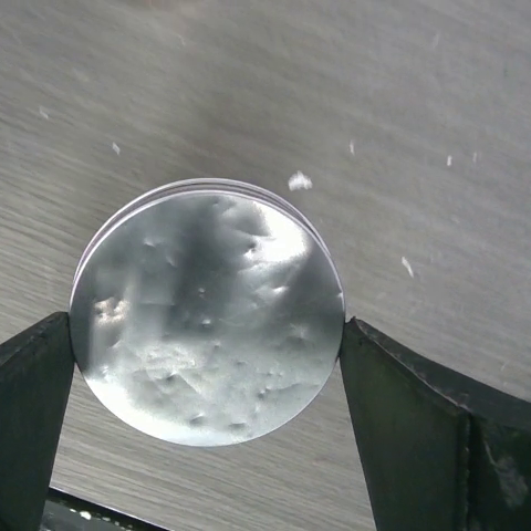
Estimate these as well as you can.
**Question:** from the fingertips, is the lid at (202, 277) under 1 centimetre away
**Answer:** no

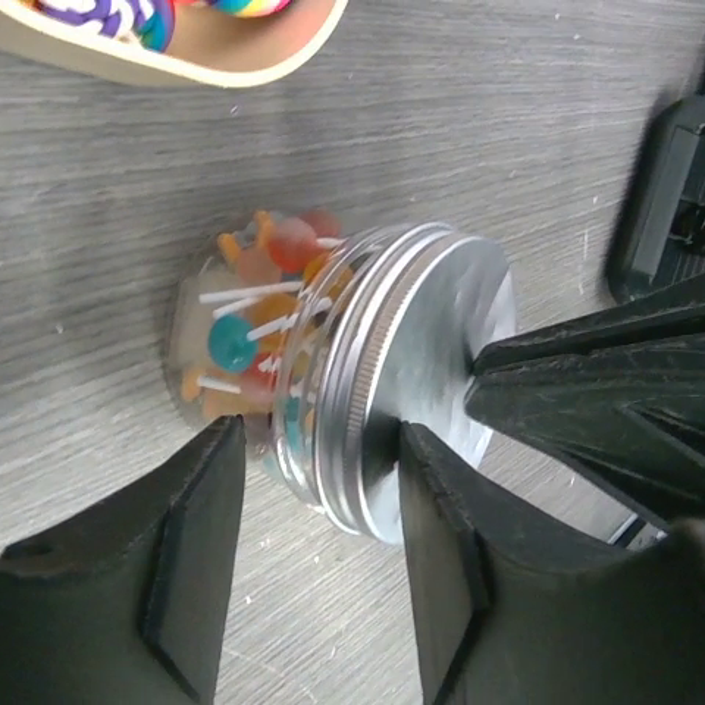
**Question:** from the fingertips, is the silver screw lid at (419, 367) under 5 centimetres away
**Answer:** yes

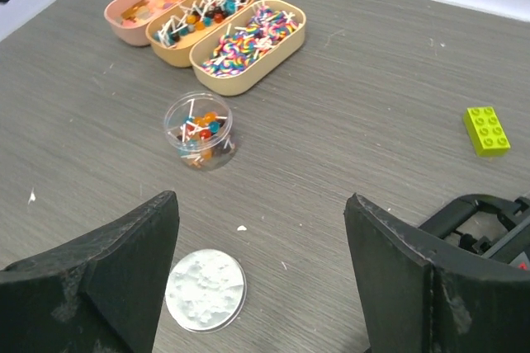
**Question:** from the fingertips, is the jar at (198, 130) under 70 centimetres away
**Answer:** yes

